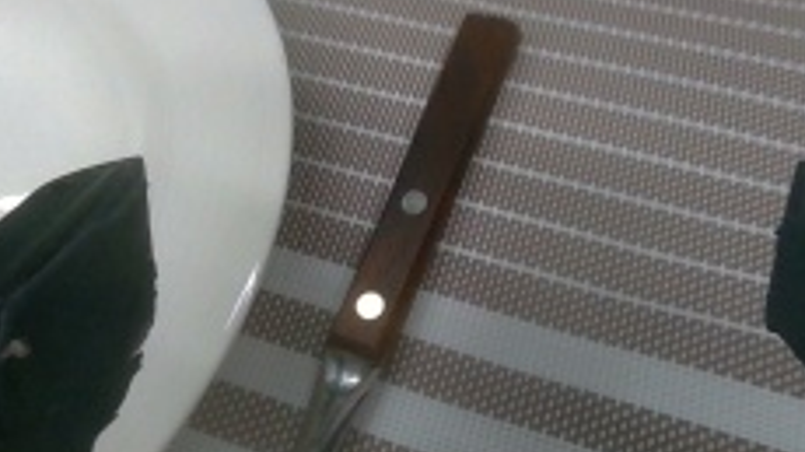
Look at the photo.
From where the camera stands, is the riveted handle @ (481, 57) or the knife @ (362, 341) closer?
the knife
